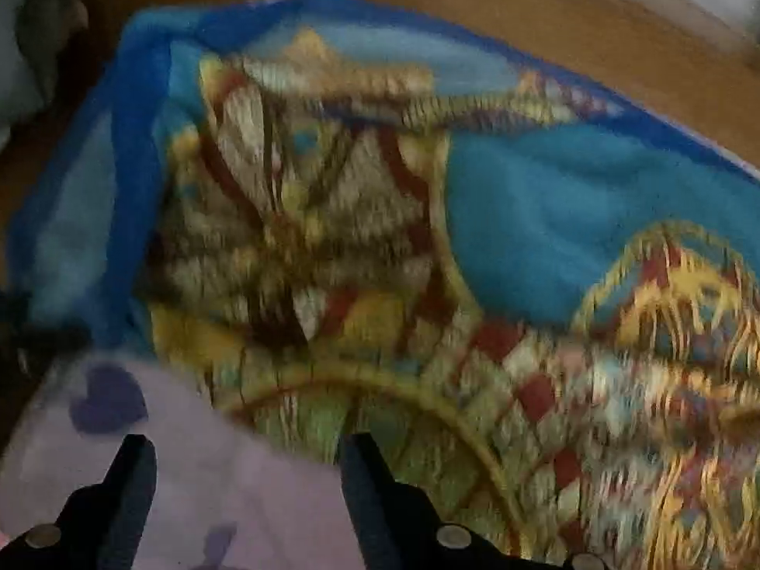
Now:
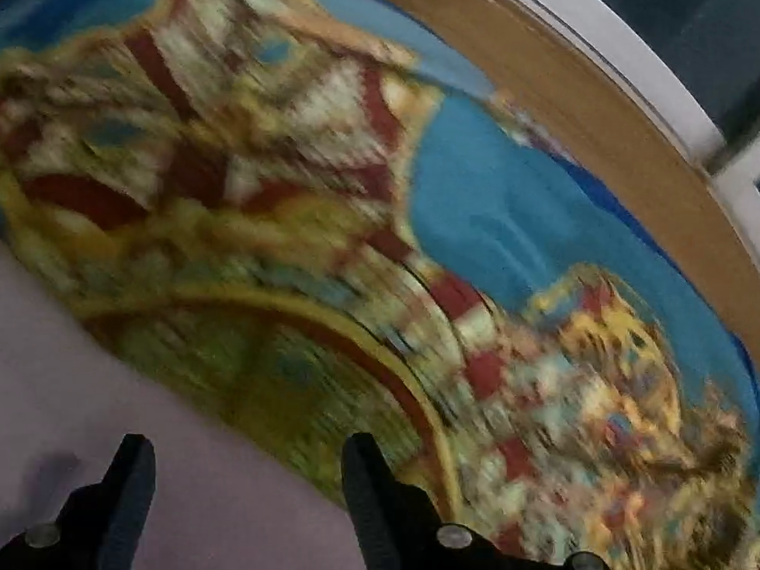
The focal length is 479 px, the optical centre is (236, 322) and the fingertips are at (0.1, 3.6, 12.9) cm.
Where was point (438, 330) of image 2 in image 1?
[487, 375]
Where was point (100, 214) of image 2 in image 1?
[219, 333]
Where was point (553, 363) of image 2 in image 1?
[602, 367]
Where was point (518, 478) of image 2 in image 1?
[573, 483]
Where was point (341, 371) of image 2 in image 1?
[414, 424]
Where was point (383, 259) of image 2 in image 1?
[431, 329]
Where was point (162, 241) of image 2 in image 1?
[265, 346]
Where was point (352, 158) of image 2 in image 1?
[393, 222]
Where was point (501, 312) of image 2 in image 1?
[544, 339]
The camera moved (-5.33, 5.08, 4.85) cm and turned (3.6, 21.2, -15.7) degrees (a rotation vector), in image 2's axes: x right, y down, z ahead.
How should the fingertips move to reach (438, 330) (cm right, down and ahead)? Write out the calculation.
Same point in image 1: (487, 375)
Lens distortion: large, but it has little effect on this depth
Without the rotation = (487, 375) rotated by (-3.6, -21.2, 15.7) degrees = (269, 436)
Shift in x = 269 − 438 = -169 px
Pixels from centre = 269 − 236 = 33 px
Depth = (focal length × move right − pixels from centre × move ahead) ÷ shift = (479 × (-5.33) − 33 × 4.85) ÷ (-169) = (-2553.07 − 160.05) ÷ (-169) = -2713.12 ÷ (-169) = 16.1 cm
Right of the camera ≈ 7.2 cm
Down from the camera ≈ 0.3 cm
Offset = (right, down, depth) − fingertips = (7.2, 0.3, 16.1) − (0.1, 3.6, 12.9) = (7.1, -3.3, 3.2) cm
Is that point where the fingertips would close? no
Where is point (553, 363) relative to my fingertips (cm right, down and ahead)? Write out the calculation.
Same point in image 1: (602, 367)
Lens distortion: too large to triangulate
Estimated depth ≈ 17.7 cm
Right of the camera ≈ 13.9 cm
Down from the camera ≈ 1.8 cm
Offset = (right, down, depth) − fingertips = (13.9, 1.8, 17.7) − (0.1, 3.6, 12.9) = (13.8, -1.8, 4.8) cm
Is that point where the fingertips would close? no
